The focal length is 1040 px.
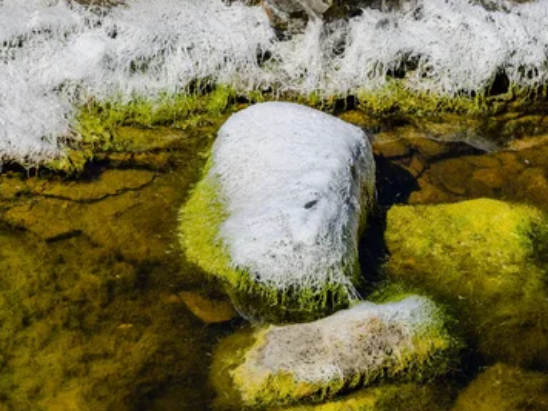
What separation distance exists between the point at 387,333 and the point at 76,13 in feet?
17.6

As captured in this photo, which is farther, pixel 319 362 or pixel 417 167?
pixel 417 167

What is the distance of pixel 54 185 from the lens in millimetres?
10306

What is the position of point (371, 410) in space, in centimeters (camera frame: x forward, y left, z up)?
(811, -77, -161)

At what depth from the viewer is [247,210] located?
9.48 m

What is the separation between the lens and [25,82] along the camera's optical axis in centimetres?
1105

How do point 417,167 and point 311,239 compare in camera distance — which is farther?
point 417,167

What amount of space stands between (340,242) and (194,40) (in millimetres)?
3584

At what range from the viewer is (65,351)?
8.52 metres

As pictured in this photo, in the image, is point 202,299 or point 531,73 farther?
point 531,73

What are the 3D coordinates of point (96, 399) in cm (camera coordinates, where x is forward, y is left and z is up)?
(814, 139, -152)

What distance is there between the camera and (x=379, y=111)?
38.3 feet

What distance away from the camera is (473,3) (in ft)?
39.9

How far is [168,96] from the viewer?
11369 millimetres

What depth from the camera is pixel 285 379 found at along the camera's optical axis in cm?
817

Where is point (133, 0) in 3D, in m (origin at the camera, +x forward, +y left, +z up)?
(11.78, 1.58, 2.30)

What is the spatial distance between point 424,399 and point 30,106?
525 centimetres

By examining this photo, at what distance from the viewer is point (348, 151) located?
9862mm

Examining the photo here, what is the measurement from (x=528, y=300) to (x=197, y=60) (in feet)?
15.1

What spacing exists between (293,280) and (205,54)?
365 centimetres

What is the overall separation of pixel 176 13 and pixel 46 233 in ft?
10.9
